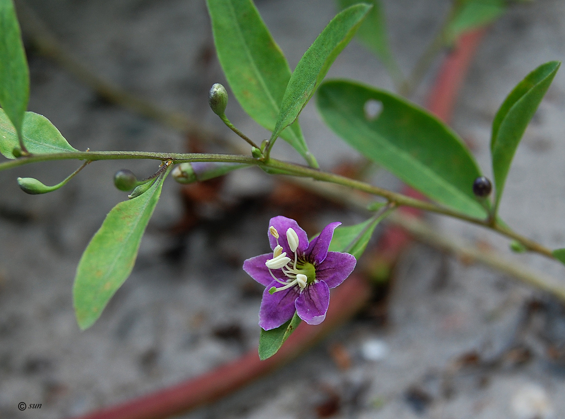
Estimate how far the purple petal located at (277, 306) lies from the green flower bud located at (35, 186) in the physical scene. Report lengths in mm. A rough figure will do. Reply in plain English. Straight-line distance, the green flower bud located at (35, 186) to the purple petal located at (277, 306): 33 millimeters.
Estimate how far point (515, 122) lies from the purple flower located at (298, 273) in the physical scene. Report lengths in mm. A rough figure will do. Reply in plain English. Straight-line distance, the purple flower located at (298, 273) to point (515, 122): 36 millimeters.
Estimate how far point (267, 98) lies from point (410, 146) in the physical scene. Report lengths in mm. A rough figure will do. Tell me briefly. Straight-line distance, point (410, 146) to point (267, 98): 29 millimeters.
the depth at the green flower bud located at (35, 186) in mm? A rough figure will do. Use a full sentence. The camera sees the green flower bud located at (35, 186) at a depth of 91 millimeters.
